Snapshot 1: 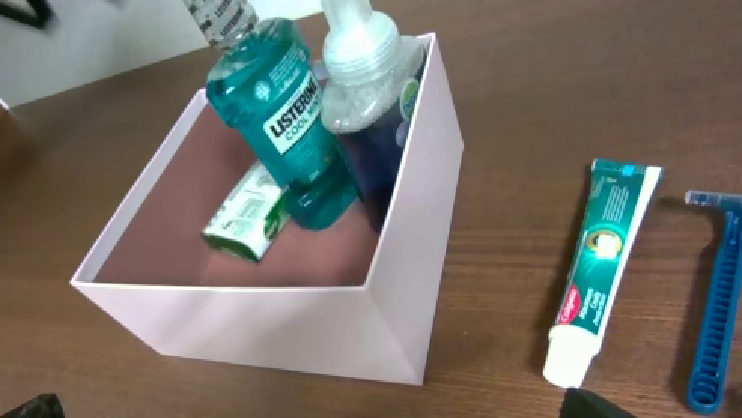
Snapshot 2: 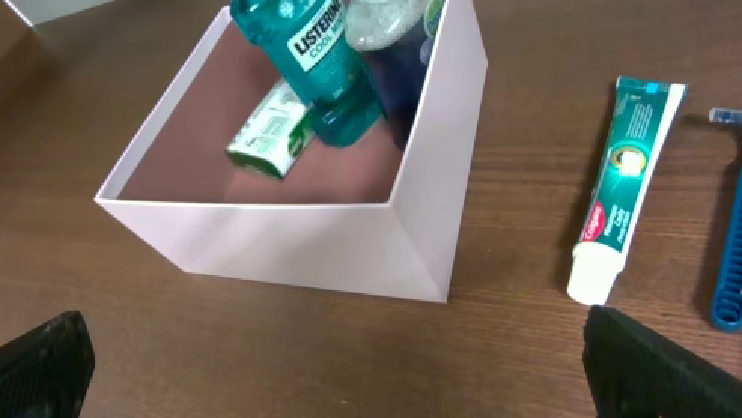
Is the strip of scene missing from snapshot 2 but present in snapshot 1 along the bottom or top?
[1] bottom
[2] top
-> 2
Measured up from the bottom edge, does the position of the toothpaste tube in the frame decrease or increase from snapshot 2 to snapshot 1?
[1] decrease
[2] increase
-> 1
